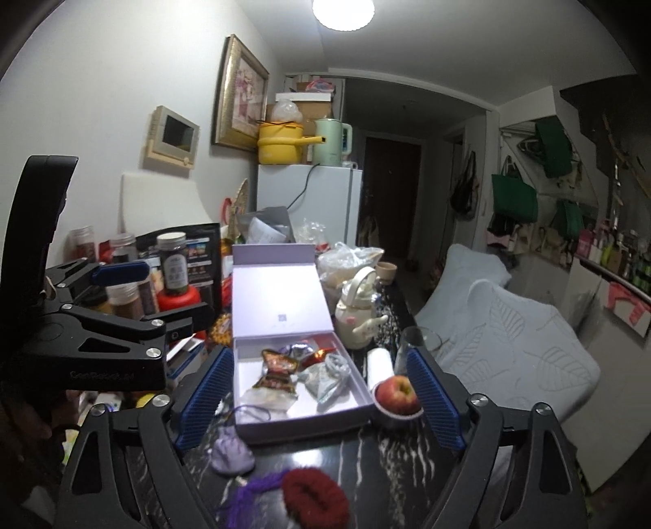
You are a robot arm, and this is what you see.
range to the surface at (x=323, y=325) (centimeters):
55.8
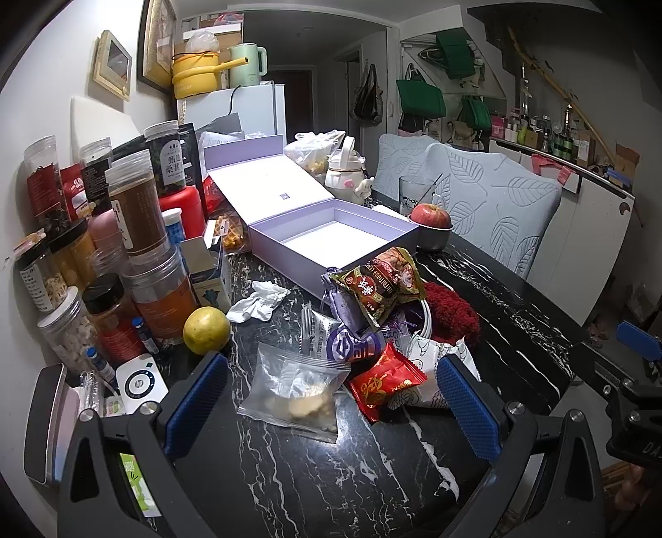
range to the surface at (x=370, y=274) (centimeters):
26.3
